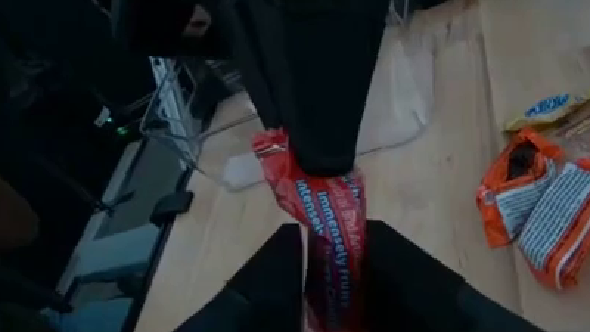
I'd like the distance from the camera to pixel 570,151.
A) 18 cm
B) 29 cm
C) 11 cm
D) 7 cm
Answer: B
What distance separates pixel 11,326 from the camera?
A) 67 cm
B) 159 cm
C) 104 cm
Answer: A
Compute the depth of pixel 398,161 in camera coordinates.
A) 38 cm
B) 21 cm
C) 6 cm
D) 11 cm
Answer: A
whether pixel 539,136 is farther from the viewer than pixel 143,155
A) No
B) Yes
Answer: A
What is the Euclidean distance between pixel 410,93 and pixel 130,185?
A) 483 cm
B) 123 cm
C) 956 cm
D) 244 cm
Answer: D
Is it the case that pixel 130,185 is closer to the camera than pixel 410,93?
A) Yes
B) No
Answer: B
